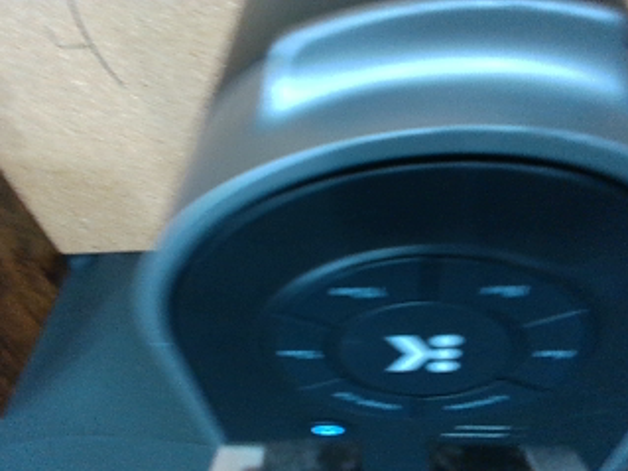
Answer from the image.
The vector from the spot at (375, 14) to the small blue light at (327, 430) has a length of 111 millimeters.
The spot at (481, 75) lies at a distance from the spot at (26, 422) of about 532 millimeters.
The distance between the lens and the small blue light at (327, 430) is 161 millimeters.
The spot at (26, 422) sits 513 millimeters from the camera.
The z-distance from the camera to the spot at (28, 196) is 565 millimeters.
